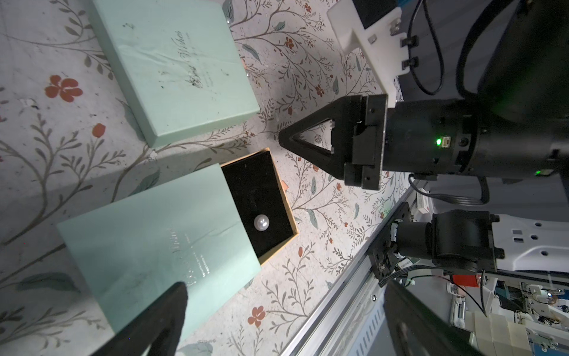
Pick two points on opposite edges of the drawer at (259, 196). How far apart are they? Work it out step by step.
Actual size ~ 8.6 cm
Opposite edges: (244, 156), (280, 248)
Size in the image = sqrt((280 - 244)**2 + (248 - 156)**2) = 99 px
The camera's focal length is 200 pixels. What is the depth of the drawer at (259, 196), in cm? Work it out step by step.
Depth = focal length * actual size / size in the image = 200 * 8.6 / 99 = 17.4 cm
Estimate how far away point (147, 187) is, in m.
0.154
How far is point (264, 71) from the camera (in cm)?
24.4
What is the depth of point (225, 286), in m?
0.148
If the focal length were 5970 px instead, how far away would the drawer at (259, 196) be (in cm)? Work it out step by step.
Depth = focal length * actual size / size in the image = 5970 * 8.6 / 99 = 518.6 cm
